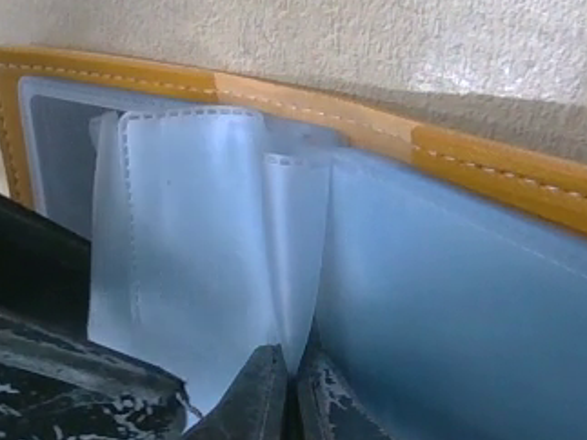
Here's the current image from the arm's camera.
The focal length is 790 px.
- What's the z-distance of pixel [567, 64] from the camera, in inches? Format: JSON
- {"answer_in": 4.1}
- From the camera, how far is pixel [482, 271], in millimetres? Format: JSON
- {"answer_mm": 107}
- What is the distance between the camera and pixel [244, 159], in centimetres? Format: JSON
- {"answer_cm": 13.3}
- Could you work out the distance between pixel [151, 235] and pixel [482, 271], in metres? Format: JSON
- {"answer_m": 0.066}
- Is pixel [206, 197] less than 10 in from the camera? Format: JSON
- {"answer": true}
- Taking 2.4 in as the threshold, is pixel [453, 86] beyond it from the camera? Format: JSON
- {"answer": true}
